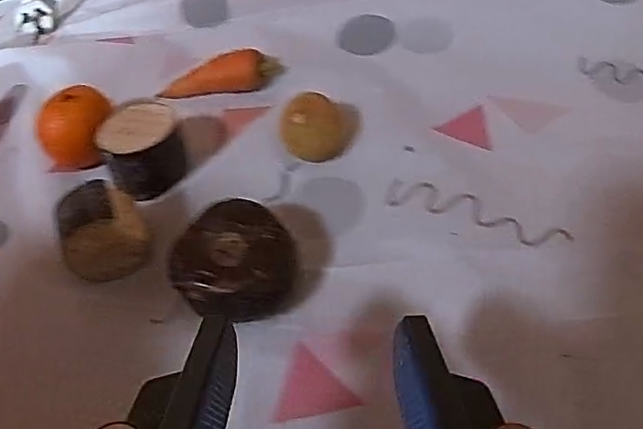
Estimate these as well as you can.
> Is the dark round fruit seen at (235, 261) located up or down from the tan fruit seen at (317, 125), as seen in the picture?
down
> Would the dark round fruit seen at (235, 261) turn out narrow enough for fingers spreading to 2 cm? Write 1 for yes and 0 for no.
0
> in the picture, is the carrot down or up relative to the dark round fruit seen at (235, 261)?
up
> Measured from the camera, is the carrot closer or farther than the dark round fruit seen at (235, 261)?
farther
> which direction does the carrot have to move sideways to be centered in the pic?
right
